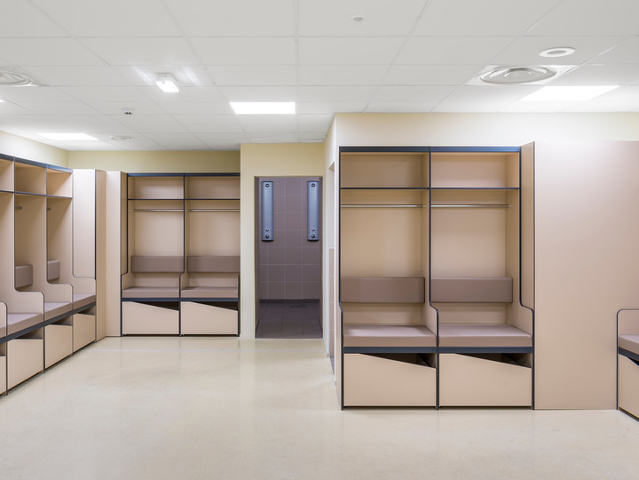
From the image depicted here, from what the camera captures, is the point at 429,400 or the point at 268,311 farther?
the point at 268,311

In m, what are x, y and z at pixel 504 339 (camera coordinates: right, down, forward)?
(1.60, 0.86, 4.44)

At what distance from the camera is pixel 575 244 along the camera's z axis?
4.47 meters

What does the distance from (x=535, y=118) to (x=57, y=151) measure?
6.47 metres

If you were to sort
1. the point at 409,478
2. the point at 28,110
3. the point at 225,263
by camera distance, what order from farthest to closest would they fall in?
the point at 225,263, the point at 28,110, the point at 409,478

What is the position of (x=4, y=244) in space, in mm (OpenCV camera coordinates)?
(-3338, 51, 5127)

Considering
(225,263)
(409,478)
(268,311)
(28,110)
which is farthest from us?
(268,311)

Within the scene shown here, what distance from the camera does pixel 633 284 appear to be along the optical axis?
446 cm

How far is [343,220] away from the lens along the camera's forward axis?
5016mm

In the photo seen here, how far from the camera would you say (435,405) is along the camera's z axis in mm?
4415

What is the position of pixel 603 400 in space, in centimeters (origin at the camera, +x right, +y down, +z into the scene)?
(246, 139, 447)

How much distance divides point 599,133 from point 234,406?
4441mm

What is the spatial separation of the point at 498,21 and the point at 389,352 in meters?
2.75

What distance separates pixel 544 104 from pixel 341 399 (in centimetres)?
327

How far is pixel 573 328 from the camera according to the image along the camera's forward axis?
4474 millimetres

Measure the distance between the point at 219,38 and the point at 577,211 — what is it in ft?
11.0

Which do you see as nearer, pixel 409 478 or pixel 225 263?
pixel 409 478

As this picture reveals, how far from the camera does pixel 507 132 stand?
5059mm

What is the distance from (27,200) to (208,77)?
364cm

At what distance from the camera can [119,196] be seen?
271 inches

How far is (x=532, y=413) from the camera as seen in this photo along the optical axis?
4.37m

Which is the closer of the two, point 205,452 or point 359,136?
point 205,452

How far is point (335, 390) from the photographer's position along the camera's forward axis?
15.8 ft
